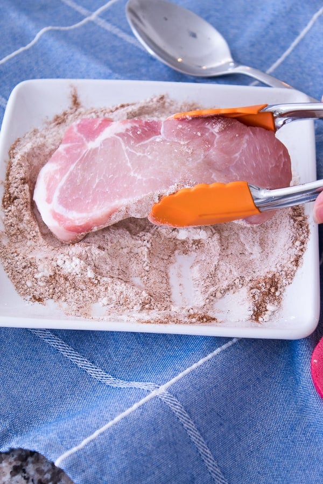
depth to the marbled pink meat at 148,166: 419 millimetres
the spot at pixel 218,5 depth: 541 millimetres
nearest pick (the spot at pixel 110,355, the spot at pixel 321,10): the spot at pixel 110,355
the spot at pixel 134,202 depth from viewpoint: 413 millimetres
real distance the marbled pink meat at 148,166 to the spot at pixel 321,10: 204 millimetres
